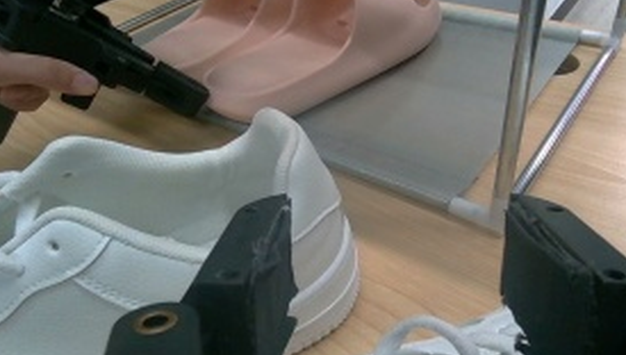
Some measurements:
The distance between the lens and point [338, 278] is 23.0 centimeters.
The distance between the lens and point [379, 96] is 40.1 centimeters.
The distance between the lens and point [1, 235] is 21.2 centimeters.
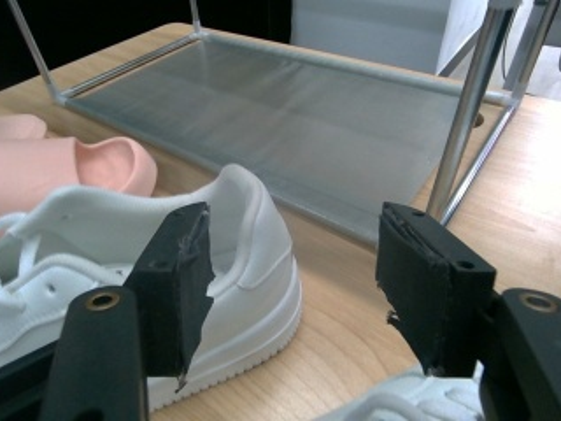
The distance between the lens and point [74, 27] is 107.3 centimeters.
The distance between the lens and point [388, 35] is 165.8 centimeters.
The distance between the lens and point [281, 334] is 21.4 centimeters.
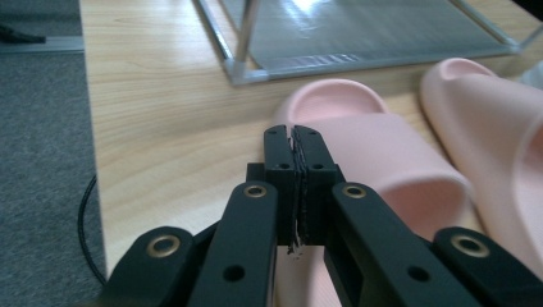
The distance between the lens and point [346, 41] is 33.5 centimeters.
The distance between the lens and point [176, 14] is 28.9 centimeters.
The distance between the lens and point [155, 219] is 16.9 centimeters.
